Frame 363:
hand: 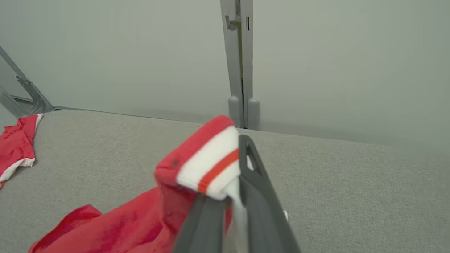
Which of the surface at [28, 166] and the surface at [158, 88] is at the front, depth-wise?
The surface at [28, 166] is the nearer one.
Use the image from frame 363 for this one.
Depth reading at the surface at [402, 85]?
Looks like 563 millimetres.
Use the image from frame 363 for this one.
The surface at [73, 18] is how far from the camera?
The camera is 681 millimetres from the surface at [73, 18].
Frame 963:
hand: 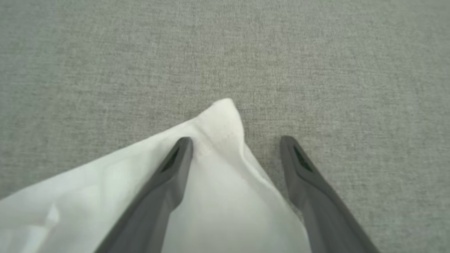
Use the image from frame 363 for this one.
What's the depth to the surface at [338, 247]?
Its depth is about 299 millimetres.
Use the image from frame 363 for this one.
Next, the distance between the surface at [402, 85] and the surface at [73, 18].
About 980 millimetres, straight-line.
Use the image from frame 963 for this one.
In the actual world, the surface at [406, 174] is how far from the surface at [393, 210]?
Close to 21 millimetres.
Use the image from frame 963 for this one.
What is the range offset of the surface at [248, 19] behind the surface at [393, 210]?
That's about 23 millimetres.
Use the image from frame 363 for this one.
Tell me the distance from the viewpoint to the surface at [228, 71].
The surface at [228, 71] sits about 679 millimetres away.
